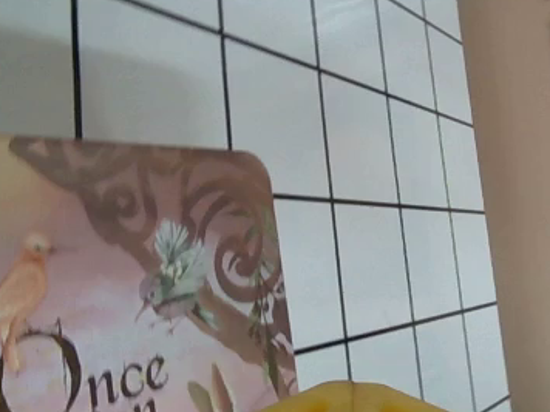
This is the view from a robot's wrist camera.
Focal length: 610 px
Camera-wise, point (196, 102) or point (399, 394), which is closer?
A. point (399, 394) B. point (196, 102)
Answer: A. point (399, 394)
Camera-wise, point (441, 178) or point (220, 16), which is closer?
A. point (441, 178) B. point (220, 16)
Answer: B. point (220, 16)
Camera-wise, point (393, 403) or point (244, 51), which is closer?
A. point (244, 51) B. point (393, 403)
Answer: B. point (393, 403)
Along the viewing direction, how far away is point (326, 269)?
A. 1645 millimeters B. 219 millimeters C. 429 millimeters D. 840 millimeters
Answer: C. 429 millimeters
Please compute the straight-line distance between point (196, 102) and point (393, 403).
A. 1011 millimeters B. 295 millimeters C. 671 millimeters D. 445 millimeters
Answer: B. 295 millimeters
